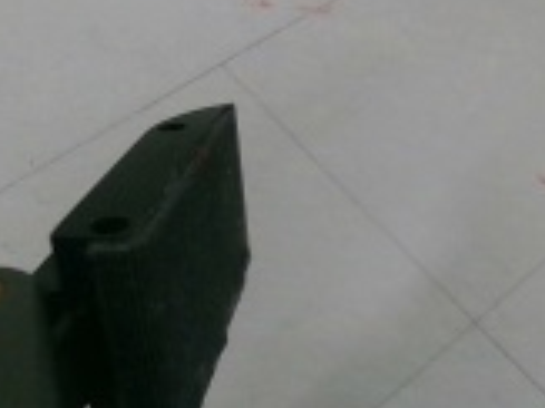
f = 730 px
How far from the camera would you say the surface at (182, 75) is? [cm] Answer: 19.1 centimetres.
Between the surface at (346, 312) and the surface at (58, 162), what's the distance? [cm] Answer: 7.7 centimetres.
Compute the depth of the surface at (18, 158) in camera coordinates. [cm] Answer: 18.1 centimetres.
